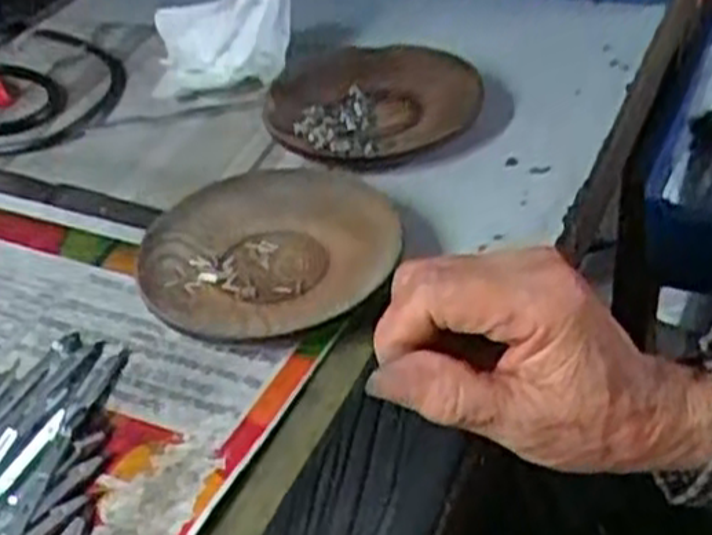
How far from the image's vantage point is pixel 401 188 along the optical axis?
19.05 inches

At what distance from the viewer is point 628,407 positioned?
33.7 cm

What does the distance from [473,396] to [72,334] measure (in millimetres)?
193

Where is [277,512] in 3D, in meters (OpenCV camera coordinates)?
(-0.026, 0.082, 0.337)

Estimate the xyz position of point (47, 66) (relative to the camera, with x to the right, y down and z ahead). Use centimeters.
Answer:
(-21.2, -13.8, 69.3)

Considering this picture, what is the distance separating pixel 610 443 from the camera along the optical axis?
13.30 inches

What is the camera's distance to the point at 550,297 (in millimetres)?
317

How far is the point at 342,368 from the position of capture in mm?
396

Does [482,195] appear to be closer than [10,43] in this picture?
Yes

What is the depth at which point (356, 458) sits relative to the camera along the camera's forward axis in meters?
0.345

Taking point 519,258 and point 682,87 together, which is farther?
point 682,87

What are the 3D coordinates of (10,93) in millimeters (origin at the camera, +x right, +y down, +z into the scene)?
(-207, -104, 602)

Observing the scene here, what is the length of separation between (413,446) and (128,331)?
145 mm

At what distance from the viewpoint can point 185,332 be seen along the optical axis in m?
0.415

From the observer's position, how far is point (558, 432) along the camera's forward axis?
332 millimetres

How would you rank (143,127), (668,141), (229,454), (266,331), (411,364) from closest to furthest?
(411,364) < (229,454) < (266,331) < (143,127) < (668,141)

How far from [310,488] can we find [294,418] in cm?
4.6

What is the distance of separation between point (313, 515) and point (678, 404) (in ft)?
0.438

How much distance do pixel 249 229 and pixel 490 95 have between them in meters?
0.149

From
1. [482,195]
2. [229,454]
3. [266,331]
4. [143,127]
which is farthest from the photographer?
[143,127]

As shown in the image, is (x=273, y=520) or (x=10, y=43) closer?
(x=273, y=520)

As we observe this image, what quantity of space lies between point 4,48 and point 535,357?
1.634 feet

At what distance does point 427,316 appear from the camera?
324 millimetres
